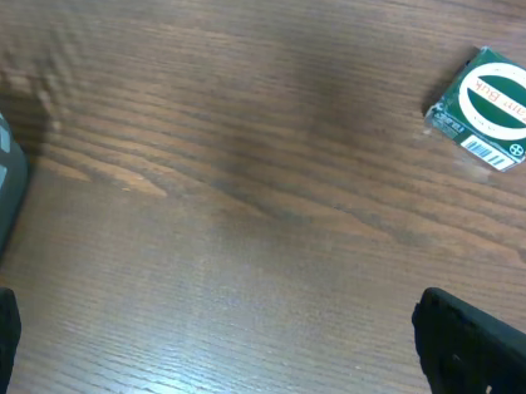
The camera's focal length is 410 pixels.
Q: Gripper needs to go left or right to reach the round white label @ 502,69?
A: Right
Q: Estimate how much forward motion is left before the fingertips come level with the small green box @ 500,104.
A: 19.6 cm
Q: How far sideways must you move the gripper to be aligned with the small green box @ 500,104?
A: Right by 19.5 cm
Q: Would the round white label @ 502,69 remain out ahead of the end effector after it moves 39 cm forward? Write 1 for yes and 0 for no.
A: 0
